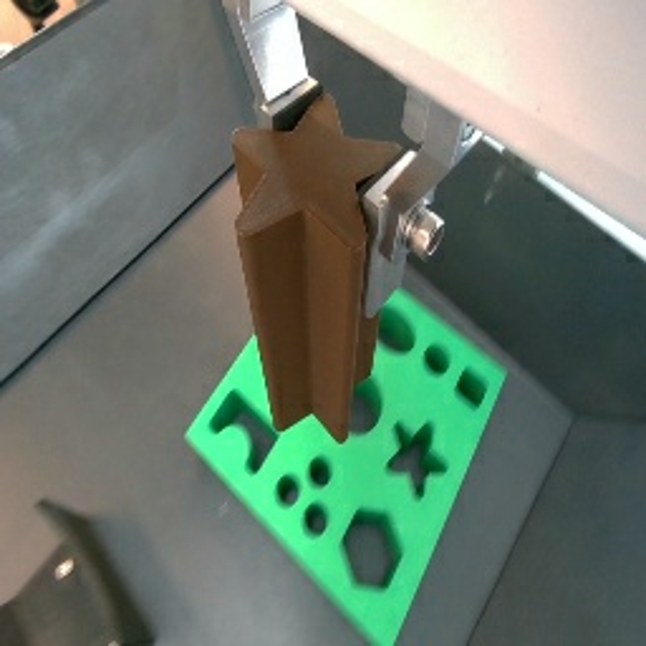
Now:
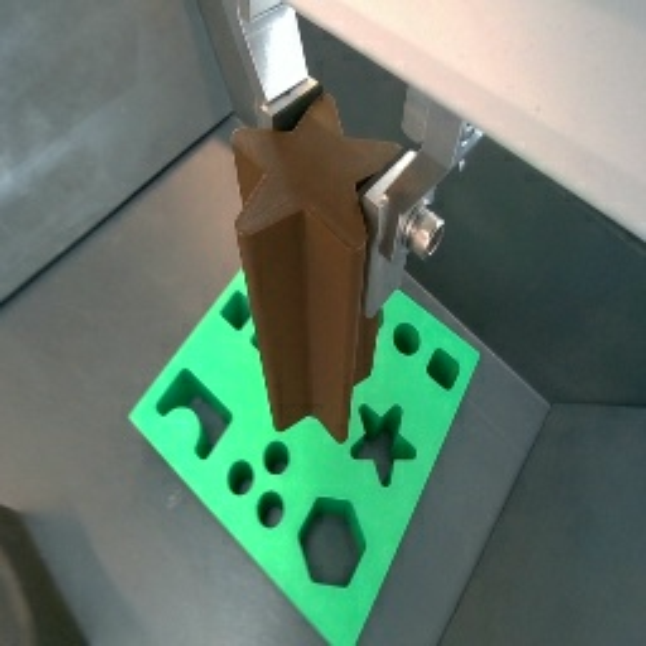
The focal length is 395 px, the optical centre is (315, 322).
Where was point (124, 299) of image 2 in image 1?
[172, 320]
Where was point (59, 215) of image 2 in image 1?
[110, 243]
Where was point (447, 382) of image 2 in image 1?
[476, 400]
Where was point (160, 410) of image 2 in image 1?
[213, 428]
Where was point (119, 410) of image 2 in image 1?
[172, 425]
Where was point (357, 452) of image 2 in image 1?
[392, 467]
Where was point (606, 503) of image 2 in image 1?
[628, 516]
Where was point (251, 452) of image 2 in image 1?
[296, 467]
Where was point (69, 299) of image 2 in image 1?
[121, 320]
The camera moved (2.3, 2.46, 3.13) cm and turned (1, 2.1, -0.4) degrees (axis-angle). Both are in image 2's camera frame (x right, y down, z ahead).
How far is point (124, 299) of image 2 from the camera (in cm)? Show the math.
Same point in image 1: (172, 320)
Lens distortion: small
Corrected for the turn = (172, 320) rotated by (-1, -2.1, 0.4) degrees = (155, 326)
Shift in x = 155 − 124 = 31 px
Pixels from centre = 155 − 315 = -160 px
Depth = (focal length × move right − pixels from centre × move ahead) / shift = (395 × 2.3 − (-160) × 3.13) / 31 = (908.5 − (-500.8)) / 31 = 1409.3 / 31 = 45.5 cm
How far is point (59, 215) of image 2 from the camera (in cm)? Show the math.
Same point in image 1: (110, 243)
Lens distortion: small, but non-square pixels can throw off triangulation
Depth ≈ 45.6 cm
